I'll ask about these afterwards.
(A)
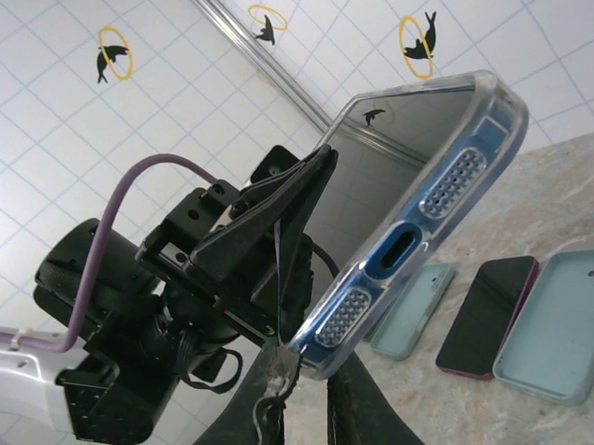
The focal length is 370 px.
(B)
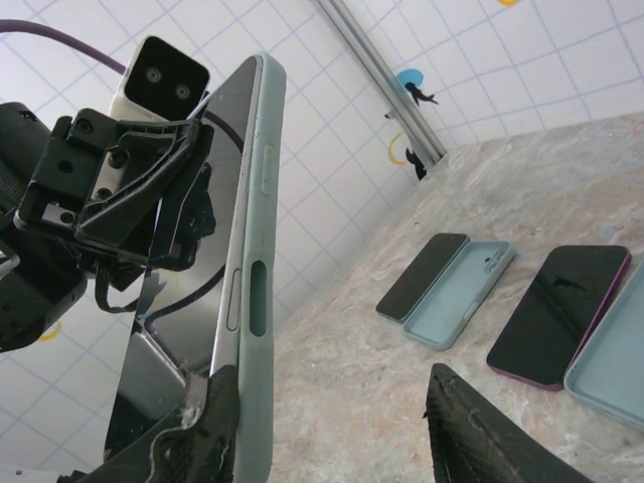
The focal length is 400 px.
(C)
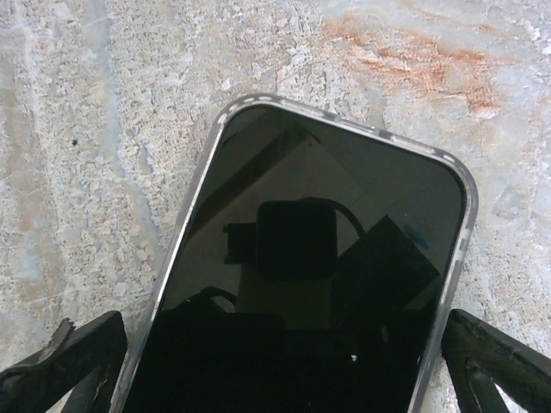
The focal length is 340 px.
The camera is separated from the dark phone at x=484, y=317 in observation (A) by 0.378 m.
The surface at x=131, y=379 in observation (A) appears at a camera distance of 0.251 m.
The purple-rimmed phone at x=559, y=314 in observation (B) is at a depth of 0.331 m.
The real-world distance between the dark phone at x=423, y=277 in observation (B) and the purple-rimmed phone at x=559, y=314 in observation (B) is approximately 0.192 m.
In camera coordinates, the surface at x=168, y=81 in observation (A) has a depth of 0.793 m.
